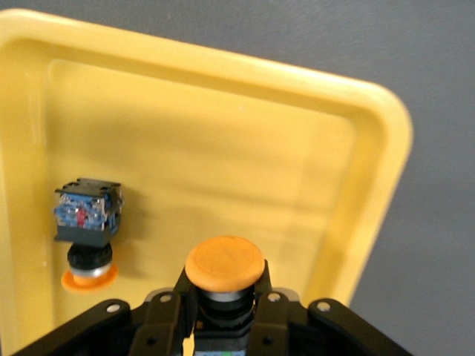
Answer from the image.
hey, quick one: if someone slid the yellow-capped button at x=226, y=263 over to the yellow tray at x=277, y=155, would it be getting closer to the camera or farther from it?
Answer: farther
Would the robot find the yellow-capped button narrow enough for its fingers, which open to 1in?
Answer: no
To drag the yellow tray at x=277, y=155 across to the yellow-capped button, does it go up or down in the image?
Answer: down
